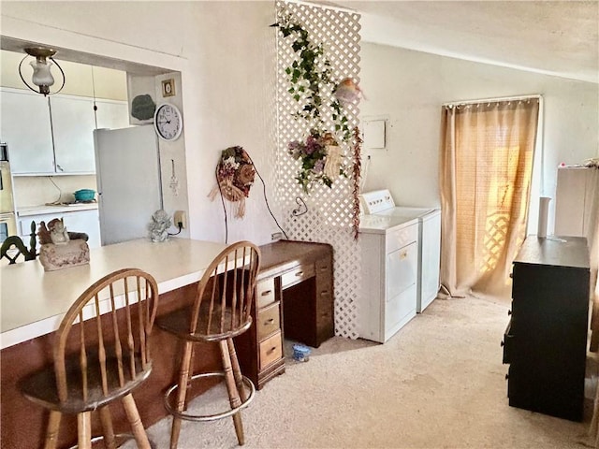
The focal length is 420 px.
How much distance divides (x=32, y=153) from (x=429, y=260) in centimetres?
422

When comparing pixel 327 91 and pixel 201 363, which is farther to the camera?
pixel 327 91

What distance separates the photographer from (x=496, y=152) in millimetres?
4039

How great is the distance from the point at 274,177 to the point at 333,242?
713mm

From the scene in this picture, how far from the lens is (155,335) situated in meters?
2.30

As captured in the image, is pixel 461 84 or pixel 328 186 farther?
pixel 461 84

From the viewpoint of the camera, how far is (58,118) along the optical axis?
467 cm

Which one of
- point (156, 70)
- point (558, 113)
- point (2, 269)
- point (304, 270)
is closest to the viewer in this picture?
point (2, 269)

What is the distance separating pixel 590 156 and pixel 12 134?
216 inches

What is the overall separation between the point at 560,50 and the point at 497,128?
1.73 metres

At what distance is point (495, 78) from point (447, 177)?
1.01 m

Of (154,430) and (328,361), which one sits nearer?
(154,430)

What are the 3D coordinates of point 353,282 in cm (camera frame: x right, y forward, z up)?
(42, 332, -46)

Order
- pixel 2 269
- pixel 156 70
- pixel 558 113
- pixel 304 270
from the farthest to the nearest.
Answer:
pixel 558 113 > pixel 304 270 > pixel 156 70 > pixel 2 269

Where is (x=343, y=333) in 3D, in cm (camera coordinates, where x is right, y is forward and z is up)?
(35, 339, -87)

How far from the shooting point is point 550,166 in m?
3.89

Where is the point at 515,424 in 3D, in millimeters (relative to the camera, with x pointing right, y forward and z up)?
(1133, 2225, -1050)

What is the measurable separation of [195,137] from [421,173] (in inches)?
104

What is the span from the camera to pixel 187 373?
2010mm

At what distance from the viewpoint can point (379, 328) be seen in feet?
10.7

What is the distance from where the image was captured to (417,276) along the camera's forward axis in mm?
3842

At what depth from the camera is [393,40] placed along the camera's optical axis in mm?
3838

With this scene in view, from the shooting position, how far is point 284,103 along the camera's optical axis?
3.38 metres
